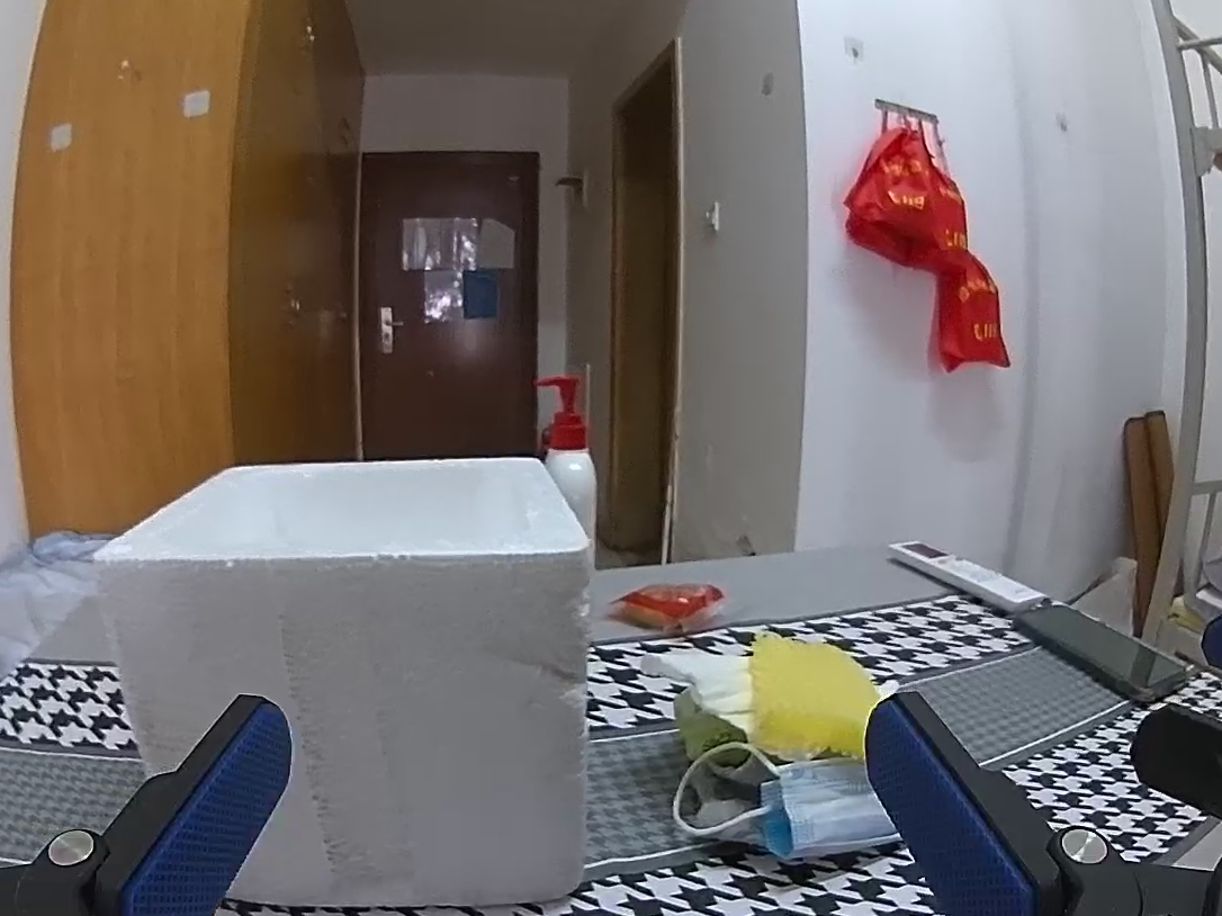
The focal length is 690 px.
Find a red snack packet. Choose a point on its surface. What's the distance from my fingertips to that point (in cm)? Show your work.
Where the fingertips would meet: at (576, 675), depth: about 13.1 cm
Red snack packet: at (662, 608), depth: about 54.5 cm
Ahead = object depth - fingertip depth = 54.5 - 13.1 = 41.4 cm
Right of the fingertips: about 6.8 cm
Down from the fingertips: about 5.6 cm
Total distance = sqrt(ahead^2 + right^2 + down^2) = sqrt(41.4^2 + 6.8^2 + 5.6^2) = 42.3 cm
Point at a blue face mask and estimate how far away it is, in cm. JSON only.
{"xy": [818, 806], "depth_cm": 27.3}
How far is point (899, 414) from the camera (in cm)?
157.4
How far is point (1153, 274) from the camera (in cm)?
170.6
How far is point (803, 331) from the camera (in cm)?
149.4
